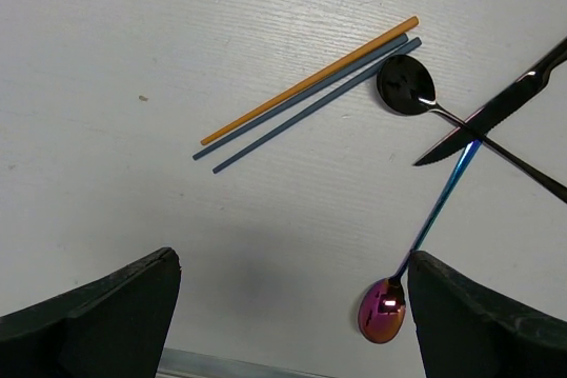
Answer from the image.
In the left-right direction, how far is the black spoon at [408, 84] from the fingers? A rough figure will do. 3 inches right
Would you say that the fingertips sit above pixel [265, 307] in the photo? yes
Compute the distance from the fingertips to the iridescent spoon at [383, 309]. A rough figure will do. 8 inches
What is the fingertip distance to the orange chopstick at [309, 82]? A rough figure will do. 8 inches
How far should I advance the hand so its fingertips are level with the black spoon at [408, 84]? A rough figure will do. 7 inches
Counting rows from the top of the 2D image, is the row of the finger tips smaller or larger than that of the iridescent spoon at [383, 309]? smaller
